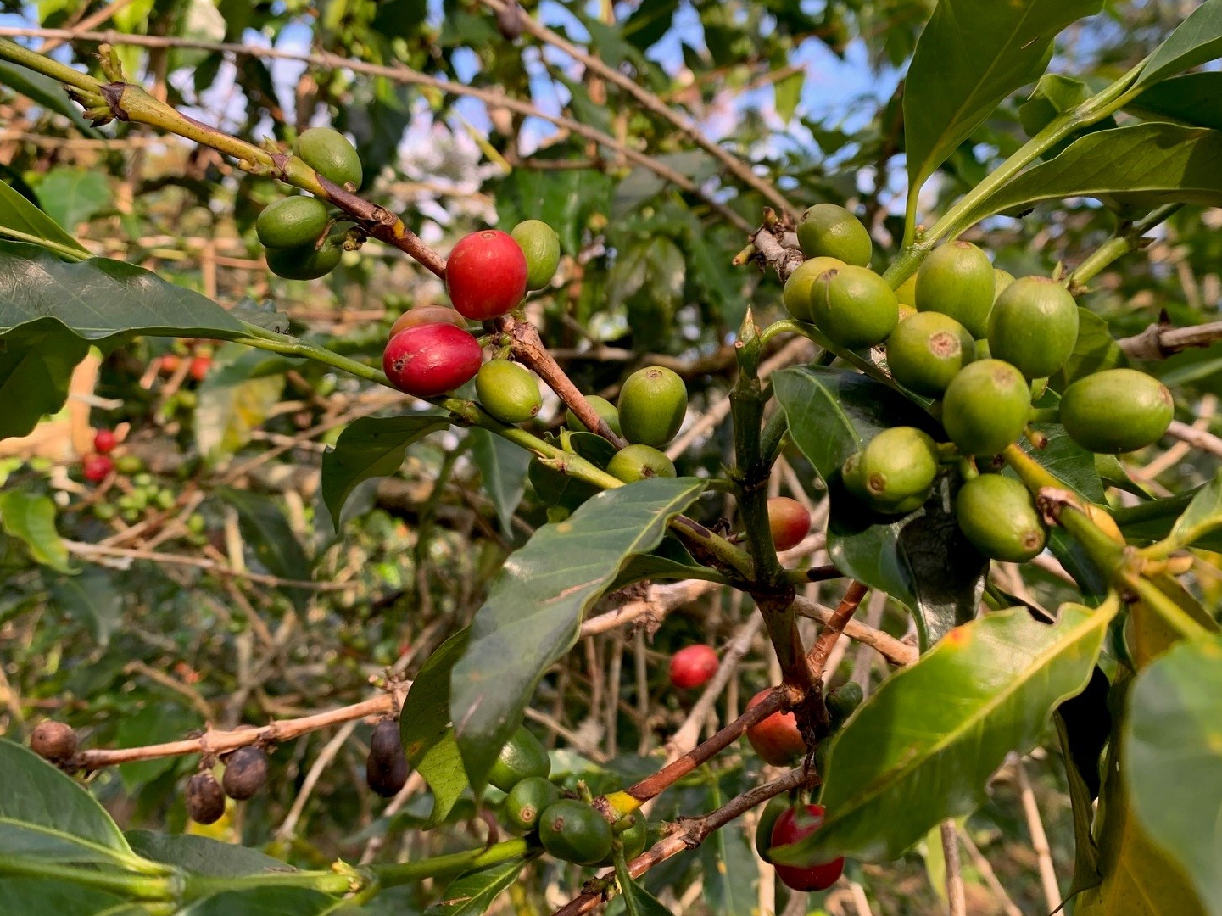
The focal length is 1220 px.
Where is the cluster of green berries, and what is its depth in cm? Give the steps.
Position in the image: (962, 371)
Opposite edges: (800, 242), (1129, 450)
Size in pixels = sqrt((1129 - 800)**2 + (450 - 242)**2) = 389 px
Real size ~ 5.1 cm
Distance from the camera = focal length * real size / size in pixels = 1220 * 5.1 / 389 = 16.0 cm
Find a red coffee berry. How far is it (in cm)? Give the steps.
Position in the image: (432, 360)
Opposite edges: (384, 363), (482, 354)
Size in pixels = sqrt((482 - 384)**2 + (363 - 354)**2) = 98 px
Real size ~ 1.5 cm
Distance from the camera = focal length * real size / size in pixels = 1220 * 1.5 / 98 = 18.7 cm
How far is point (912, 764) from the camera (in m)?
0.131
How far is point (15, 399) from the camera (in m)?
0.203
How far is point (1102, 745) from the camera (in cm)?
16.1
